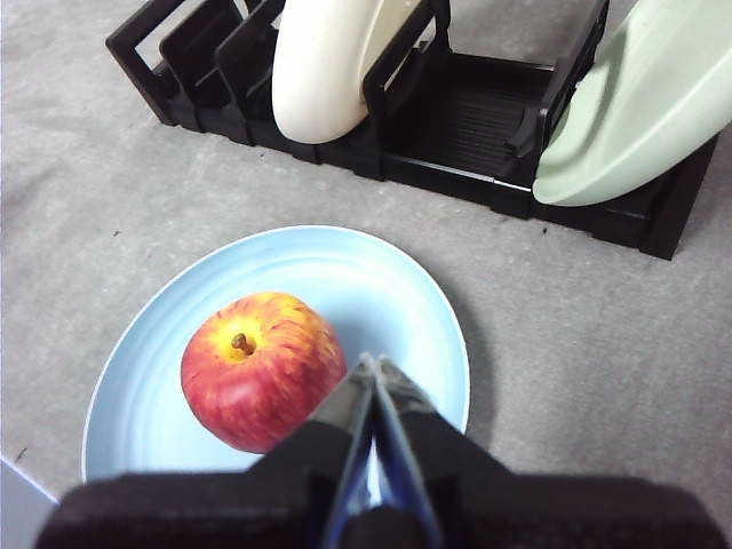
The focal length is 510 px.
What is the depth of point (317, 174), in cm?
36.7
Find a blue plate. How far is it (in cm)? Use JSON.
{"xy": [384, 308], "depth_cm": 29.1}
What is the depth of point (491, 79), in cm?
36.5
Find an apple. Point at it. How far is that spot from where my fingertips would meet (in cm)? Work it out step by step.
Where the fingertips would meet: pixel (374, 372), depth: about 13.4 cm
Apple: pixel (263, 360), depth: about 21.8 cm
Ahead = object depth - fingertip depth = 21.8 - 13.4 = 8.4 cm
Right of the fingertips: about -4.7 cm
Down from the fingertips: about 1.1 cm
Distance = sqrt(ahead^2 + right^2 + down^2) = sqrt(8.4^2 + (-4.7)^2 + 1.1^2) = 9.7 cm
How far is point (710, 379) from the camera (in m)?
0.238
